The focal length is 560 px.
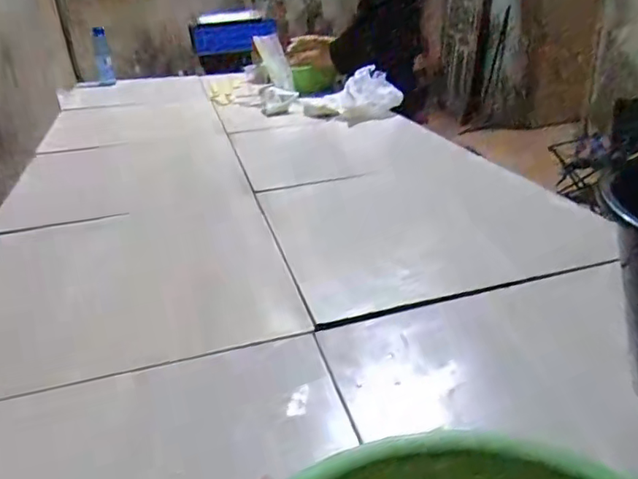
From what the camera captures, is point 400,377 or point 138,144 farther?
point 138,144

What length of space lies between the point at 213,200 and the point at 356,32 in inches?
38.35

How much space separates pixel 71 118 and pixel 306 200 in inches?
47.70

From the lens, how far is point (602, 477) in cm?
33.3

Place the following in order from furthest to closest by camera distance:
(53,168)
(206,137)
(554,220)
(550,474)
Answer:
(206,137) > (53,168) > (554,220) > (550,474)

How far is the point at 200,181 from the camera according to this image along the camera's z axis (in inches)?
49.74

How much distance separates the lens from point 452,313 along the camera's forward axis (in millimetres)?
654

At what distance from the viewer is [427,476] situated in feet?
1.279

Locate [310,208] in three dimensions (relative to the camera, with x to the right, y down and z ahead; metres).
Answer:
(-0.015, -0.055, 0.994)

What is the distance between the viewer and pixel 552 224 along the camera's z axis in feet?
2.493

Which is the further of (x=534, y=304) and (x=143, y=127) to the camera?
(x=143, y=127)

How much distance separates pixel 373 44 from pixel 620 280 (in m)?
1.502

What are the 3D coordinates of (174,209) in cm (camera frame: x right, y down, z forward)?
(-28.3, -5.8, 109.5)

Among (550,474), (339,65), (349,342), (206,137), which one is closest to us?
(550,474)

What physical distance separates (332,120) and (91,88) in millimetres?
1194

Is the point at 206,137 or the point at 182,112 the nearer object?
the point at 206,137

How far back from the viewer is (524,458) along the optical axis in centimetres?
36.4

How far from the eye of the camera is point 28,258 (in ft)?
3.053

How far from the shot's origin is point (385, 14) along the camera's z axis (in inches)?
71.40

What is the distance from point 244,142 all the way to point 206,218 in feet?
2.062

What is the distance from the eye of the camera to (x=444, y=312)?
660 mm

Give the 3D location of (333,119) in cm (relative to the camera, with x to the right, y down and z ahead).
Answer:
(4.2, -35.3, 164.0)

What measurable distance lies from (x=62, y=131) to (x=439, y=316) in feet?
5.088
